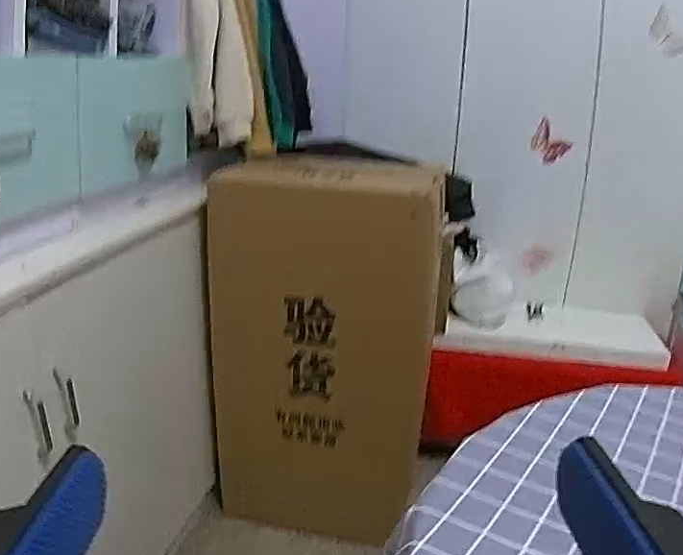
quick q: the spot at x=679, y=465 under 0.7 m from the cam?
Yep
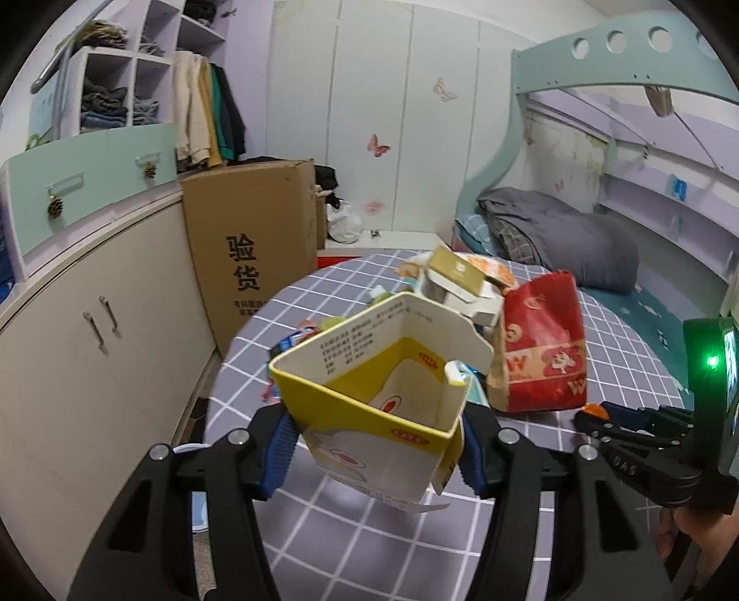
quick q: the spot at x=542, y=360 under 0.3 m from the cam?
Yep
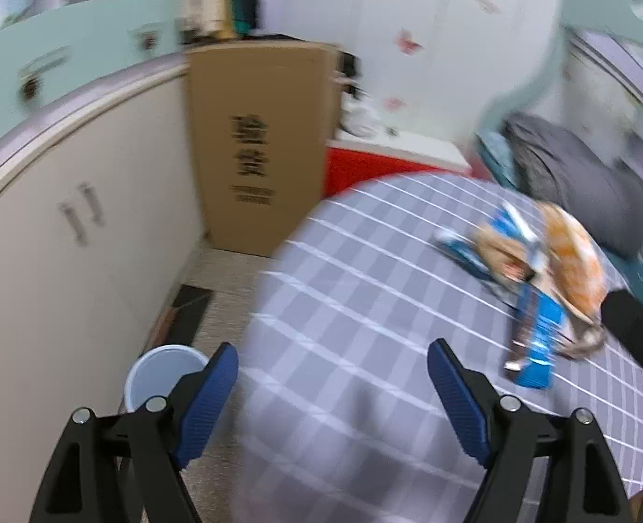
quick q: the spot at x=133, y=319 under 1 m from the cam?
Yep
